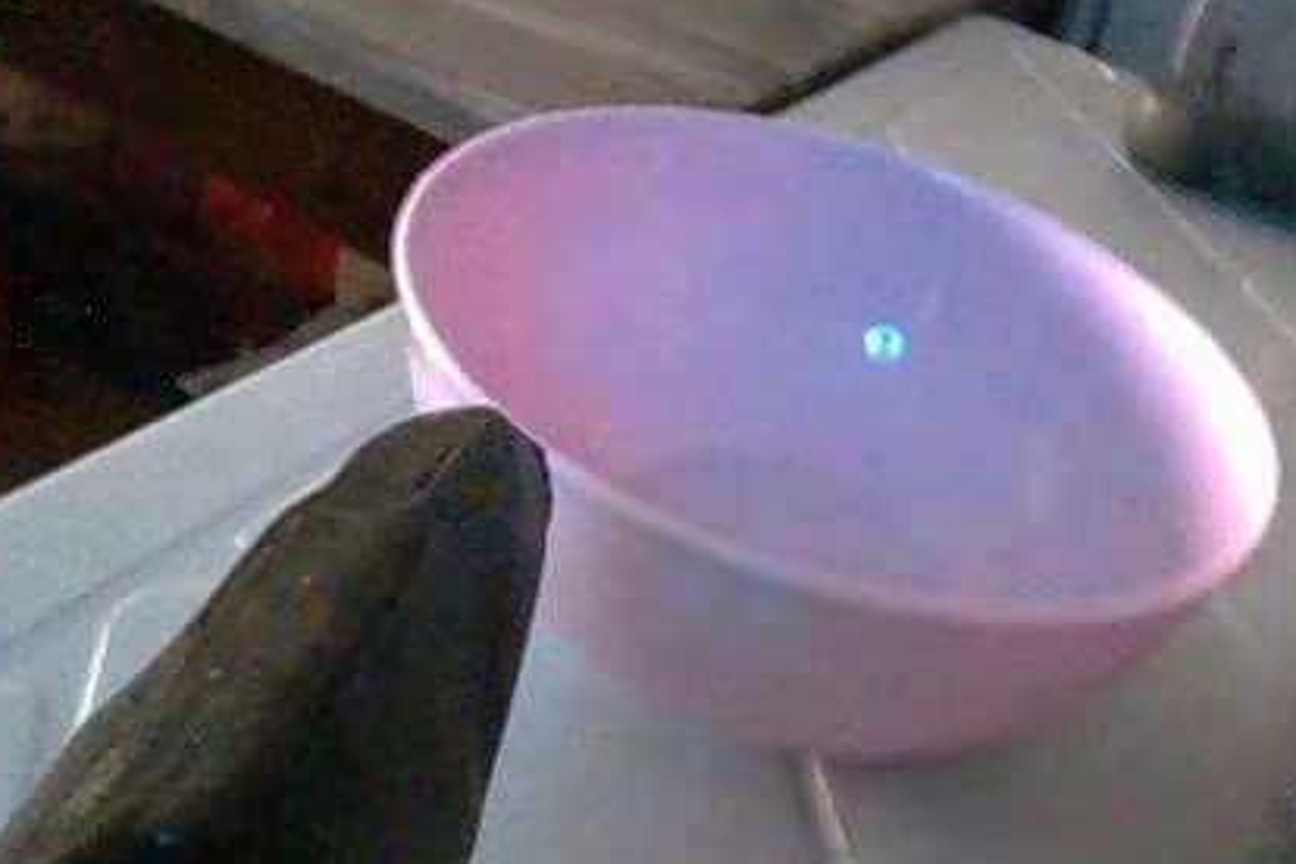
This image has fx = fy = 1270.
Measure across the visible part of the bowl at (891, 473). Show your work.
Real size: about 11.3 cm
Endpoints: (397, 262), (1194, 603)
Size in the image = sqrt((1194 - 397)^2 + (603 - 262)^2) = 867 px
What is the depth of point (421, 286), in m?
0.170
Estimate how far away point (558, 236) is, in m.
0.220
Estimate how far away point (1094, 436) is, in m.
0.235
